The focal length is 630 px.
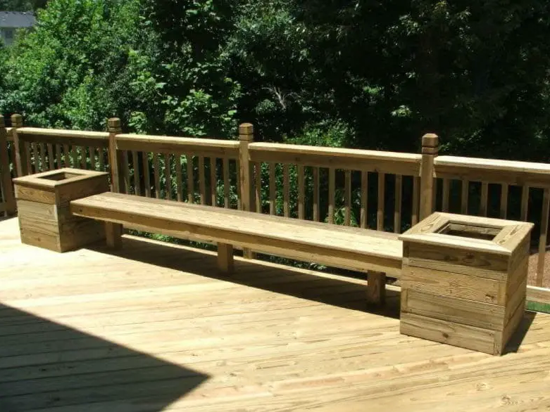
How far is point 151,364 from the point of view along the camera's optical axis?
133 inches

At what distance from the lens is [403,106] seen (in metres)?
9.52

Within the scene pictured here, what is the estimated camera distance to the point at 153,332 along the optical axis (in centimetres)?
377

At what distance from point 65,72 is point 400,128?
784cm

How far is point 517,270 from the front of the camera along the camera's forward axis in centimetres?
344

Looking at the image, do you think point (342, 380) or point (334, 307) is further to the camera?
point (334, 307)

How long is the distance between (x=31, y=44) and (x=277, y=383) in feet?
52.8

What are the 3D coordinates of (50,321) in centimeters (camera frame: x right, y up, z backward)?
(-142, -73, -398)

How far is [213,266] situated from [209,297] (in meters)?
0.64

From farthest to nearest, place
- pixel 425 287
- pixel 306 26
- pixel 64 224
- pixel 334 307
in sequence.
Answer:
pixel 306 26
pixel 64 224
pixel 334 307
pixel 425 287

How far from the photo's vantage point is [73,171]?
5.65m

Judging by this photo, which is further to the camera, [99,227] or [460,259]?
[99,227]

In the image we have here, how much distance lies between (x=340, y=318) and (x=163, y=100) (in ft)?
23.4

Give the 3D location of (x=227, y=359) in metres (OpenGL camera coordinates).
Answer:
(-0.26, -0.84, -3.41)

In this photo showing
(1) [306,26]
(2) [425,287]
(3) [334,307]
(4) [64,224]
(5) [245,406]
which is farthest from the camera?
(1) [306,26]

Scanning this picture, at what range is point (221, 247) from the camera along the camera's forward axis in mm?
4765

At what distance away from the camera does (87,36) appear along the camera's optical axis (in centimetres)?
1449

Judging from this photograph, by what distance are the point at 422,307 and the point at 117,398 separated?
1.70m

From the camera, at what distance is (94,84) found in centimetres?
1270

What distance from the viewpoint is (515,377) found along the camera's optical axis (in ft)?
10.3

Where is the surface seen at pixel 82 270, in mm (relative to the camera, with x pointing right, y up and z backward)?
(-1512, -505, -4921)

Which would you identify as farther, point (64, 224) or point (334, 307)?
point (64, 224)

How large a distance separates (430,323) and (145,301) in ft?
6.26
